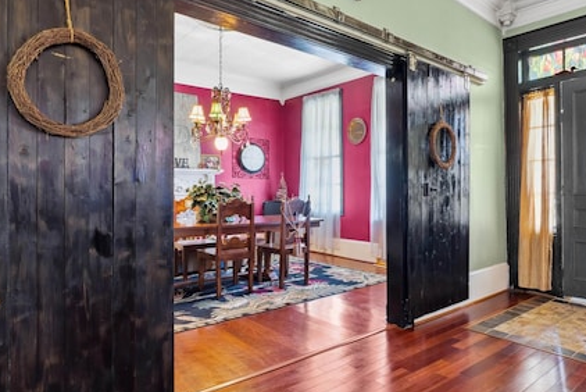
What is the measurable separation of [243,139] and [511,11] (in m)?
4.60

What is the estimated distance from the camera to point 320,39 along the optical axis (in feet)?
8.44

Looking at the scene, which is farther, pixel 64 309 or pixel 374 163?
pixel 374 163

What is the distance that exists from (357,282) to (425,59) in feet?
8.57

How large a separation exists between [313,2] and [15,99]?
5.44 feet

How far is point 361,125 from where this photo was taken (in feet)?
19.8

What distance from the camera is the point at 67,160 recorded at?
68.7 inches

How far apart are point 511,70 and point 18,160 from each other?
430 centimetres

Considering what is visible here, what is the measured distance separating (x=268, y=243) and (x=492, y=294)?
2566 mm

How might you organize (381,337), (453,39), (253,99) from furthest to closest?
(253,99)
(453,39)
(381,337)

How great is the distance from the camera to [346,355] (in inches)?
104

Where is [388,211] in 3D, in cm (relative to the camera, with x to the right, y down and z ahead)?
(79, 13, 319)

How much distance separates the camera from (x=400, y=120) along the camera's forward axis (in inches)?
122

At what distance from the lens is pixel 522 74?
3.98 m

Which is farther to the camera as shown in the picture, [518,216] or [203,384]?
[518,216]

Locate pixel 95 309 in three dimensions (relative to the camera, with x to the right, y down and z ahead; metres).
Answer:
(-0.82, 0.48, 1.82)

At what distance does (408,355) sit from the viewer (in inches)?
101

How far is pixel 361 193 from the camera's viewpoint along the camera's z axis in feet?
20.1

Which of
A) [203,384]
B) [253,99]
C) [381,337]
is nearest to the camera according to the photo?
[203,384]

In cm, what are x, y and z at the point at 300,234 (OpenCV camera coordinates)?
(13, 51, 539)

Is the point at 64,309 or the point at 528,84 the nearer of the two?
the point at 64,309

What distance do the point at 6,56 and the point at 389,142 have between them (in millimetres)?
2438

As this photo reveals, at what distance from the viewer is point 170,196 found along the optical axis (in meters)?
2.00
